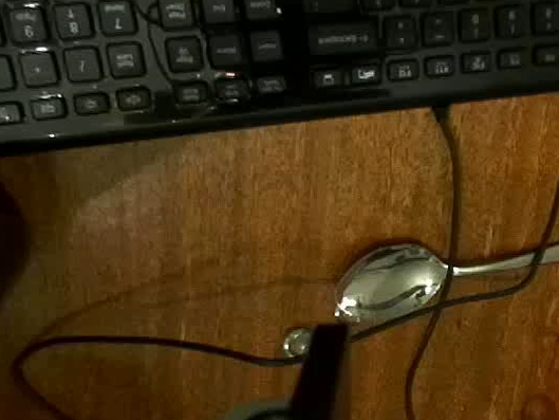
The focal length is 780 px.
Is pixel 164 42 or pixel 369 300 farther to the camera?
pixel 369 300

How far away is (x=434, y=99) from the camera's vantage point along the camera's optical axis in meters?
0.395

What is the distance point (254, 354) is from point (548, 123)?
210mm

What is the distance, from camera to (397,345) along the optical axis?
448mm

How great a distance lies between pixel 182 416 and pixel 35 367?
8.3 cm

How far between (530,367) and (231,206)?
20.9cm

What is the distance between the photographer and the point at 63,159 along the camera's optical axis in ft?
1.336

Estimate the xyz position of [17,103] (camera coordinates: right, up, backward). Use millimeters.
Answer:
(-117, 47, -382)

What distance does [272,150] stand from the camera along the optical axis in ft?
1.342

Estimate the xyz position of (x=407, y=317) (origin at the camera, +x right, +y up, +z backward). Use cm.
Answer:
(7.3, -6.2, -43.7)

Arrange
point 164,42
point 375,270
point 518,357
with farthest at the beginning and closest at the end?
point 518,357
point 375,270
point 164,42

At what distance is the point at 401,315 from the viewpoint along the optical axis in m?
0.436

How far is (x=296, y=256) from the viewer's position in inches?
16.83

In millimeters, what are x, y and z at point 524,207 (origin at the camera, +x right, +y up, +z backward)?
(138, 2, -425)

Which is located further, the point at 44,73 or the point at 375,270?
the point at 375,270

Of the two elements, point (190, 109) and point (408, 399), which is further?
point (408, 399)

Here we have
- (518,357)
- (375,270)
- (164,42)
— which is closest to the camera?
(164,42)

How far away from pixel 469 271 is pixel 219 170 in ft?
0.490

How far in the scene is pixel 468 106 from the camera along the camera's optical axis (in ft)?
1.333

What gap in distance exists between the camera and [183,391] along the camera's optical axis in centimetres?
45.1

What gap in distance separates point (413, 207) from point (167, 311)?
0.146 meters

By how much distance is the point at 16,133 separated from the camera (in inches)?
15.21

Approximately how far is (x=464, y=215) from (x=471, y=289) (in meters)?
0.046
